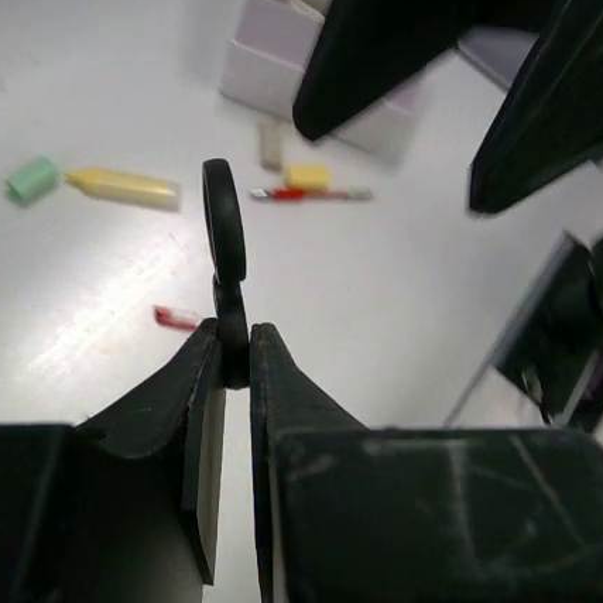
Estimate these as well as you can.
Counting pixel columns from the left edge, does the mint green eraser come before the middle column?
A. no
B. yes
B
For the mint green eraser to be deleted by the crop, which half of the frame should be trimmed off, left or right?
A. left
B. right
A
